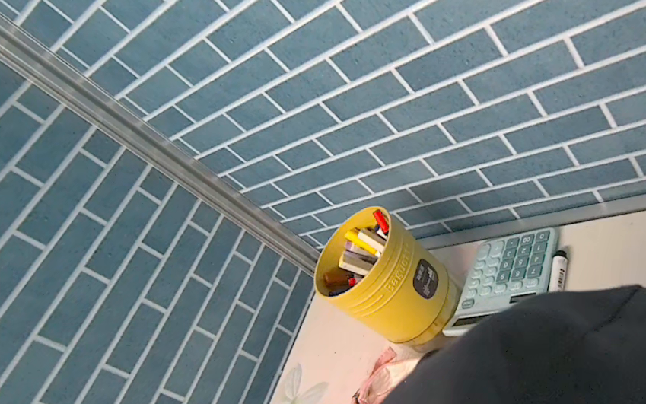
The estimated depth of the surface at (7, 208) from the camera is 783 millimeters.
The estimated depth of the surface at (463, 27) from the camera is 483 millimeters.
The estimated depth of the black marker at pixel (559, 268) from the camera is 536 millimeters.
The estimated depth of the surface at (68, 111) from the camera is 840 millimeters.
